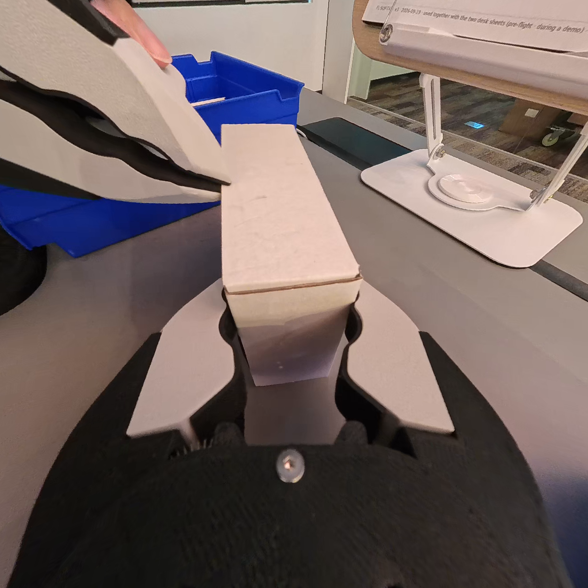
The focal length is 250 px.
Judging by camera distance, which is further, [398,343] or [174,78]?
[174,78]

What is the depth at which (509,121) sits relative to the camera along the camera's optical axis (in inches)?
90.24

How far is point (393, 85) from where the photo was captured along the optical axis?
11.178 feet

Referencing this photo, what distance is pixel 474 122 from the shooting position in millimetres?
2533

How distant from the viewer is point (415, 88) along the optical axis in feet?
10.88

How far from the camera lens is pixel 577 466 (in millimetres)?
143

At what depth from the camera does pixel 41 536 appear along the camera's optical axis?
0.04m

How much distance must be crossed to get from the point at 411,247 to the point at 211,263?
204 millimetres

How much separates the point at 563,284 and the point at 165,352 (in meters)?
0.33

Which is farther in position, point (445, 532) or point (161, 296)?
point (161, 296)

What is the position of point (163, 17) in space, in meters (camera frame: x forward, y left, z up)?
(1.921, 1.020, 2.155)

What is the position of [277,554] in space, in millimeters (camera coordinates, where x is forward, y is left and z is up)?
(40, 3, -42)

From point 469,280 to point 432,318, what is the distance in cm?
6.4

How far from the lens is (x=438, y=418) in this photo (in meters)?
0.06

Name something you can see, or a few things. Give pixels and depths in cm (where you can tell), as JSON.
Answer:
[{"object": "white cardboard mailer box", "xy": [273, 206], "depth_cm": 11.2}, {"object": "blue bin", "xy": [248, 95]}, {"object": "grey table", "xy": [429, 318], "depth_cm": 20.4}]

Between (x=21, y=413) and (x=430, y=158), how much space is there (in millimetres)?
488

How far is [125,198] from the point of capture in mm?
115

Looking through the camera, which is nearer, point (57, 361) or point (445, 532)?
point (445, 532)
